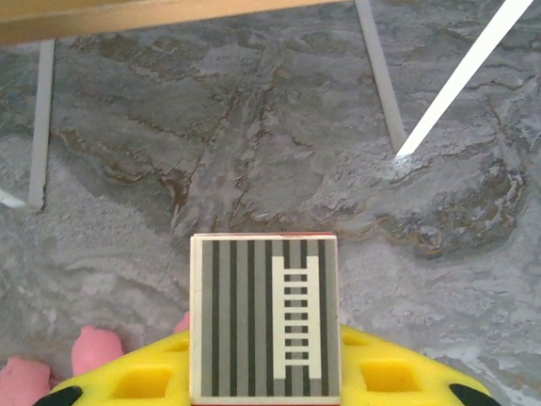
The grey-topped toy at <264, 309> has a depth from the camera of 0.063 m.
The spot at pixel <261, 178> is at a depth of 0.279 m.
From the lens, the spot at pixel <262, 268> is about 0.065 m away.
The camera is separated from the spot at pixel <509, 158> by 0.282 m.
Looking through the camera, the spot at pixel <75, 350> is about 0.220 m away.
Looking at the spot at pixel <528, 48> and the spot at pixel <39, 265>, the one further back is the spot at pixel <528, 48>.
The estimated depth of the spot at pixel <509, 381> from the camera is 0.233 m.
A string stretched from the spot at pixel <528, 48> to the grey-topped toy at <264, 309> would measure 0.365 m.
